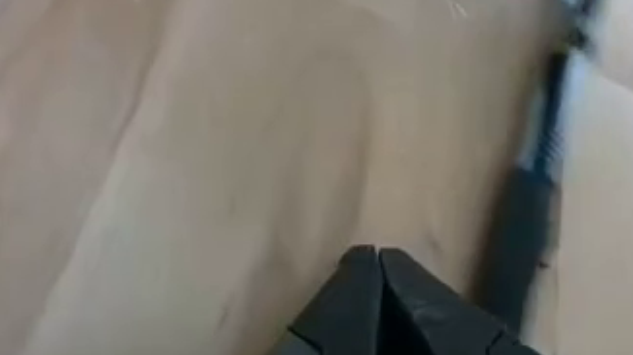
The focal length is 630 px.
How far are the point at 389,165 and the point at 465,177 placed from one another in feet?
0.05

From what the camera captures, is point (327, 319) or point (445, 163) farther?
point (445, 163)

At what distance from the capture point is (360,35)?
0.12 metres

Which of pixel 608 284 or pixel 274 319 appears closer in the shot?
pixel 274 319

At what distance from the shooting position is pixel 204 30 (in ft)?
0.36

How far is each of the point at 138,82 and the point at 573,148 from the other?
8.7 centimetres

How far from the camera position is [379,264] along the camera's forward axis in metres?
0.10

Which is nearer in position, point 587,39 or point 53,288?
point 53,288

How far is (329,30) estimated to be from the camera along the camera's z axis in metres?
0.12

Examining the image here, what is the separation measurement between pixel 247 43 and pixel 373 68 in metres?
0.02

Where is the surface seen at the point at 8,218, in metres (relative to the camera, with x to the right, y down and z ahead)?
(-0.043, 0.006, 0.088)

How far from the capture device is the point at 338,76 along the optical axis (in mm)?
115

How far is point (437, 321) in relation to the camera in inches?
3.06

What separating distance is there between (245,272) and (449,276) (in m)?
0.04

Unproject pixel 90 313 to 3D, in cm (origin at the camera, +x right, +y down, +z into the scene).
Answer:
(-3.1, 1.9, 8.7)

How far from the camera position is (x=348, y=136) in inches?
4.39

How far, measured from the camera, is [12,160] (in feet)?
0.30

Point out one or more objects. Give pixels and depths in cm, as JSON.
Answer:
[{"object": "dark screwdriver", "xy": [540, 158], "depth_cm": 12.5}]
